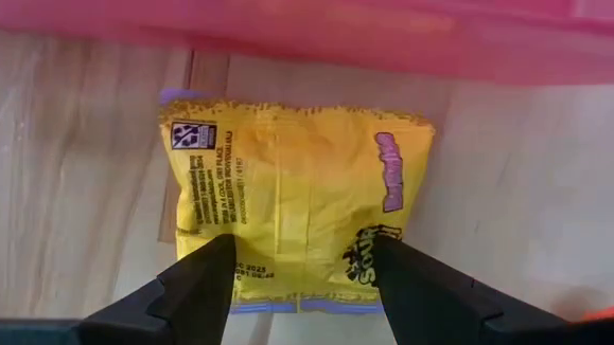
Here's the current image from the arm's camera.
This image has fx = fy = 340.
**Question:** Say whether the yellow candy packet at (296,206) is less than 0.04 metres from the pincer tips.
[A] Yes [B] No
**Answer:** A

